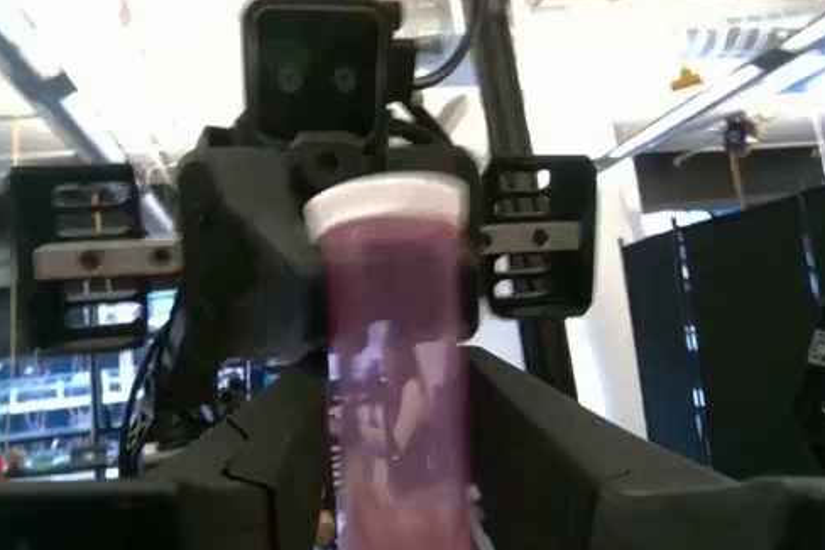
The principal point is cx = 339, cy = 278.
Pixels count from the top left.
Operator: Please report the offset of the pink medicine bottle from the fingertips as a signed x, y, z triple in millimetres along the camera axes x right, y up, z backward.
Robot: -3, 28, 22
